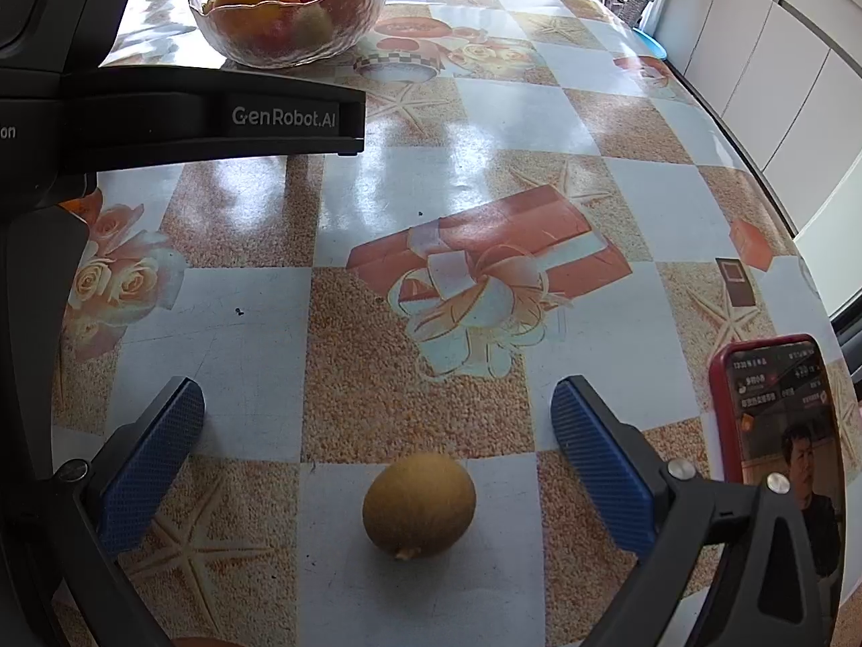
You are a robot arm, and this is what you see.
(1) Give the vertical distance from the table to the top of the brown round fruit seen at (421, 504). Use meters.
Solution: ~0.023 m.
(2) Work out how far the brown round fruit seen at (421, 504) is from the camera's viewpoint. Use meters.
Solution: ~0.077 m.
